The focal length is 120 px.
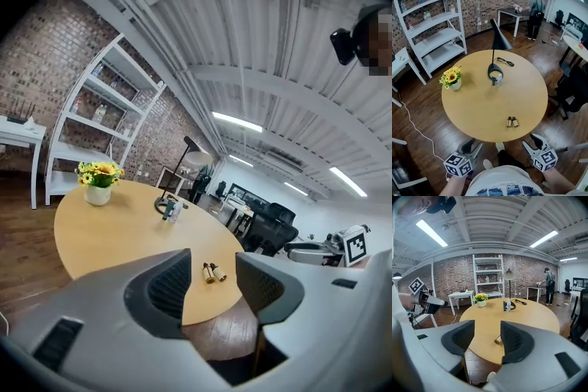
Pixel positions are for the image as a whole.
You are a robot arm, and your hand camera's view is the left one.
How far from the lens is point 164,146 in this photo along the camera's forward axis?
115.51 inches

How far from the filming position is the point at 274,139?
255.4 centimetres

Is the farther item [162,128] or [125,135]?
[162,128]

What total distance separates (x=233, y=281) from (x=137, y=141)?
276.1 cm

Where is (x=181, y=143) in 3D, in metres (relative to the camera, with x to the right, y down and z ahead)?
(-0.469, -1.628, 3.427)

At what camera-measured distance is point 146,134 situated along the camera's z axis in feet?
7.518

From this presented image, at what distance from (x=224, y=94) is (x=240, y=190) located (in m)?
3.885

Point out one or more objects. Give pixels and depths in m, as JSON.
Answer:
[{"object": "brown bottles", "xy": [210, 271], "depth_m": 0.364}]

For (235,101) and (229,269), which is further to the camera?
(235,101)

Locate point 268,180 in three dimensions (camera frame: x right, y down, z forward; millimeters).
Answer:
(3296, -714, 4566)

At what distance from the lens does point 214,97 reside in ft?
8.172

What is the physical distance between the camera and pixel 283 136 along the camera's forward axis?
7.878ft

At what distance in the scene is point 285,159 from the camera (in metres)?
3.127

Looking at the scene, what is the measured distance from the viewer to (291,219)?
96.1 cm

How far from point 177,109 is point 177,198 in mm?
2648

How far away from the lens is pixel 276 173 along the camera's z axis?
4.372 meters

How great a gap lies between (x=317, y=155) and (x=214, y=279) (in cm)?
392.3

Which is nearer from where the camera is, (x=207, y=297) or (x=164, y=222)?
(x=207, y=297)
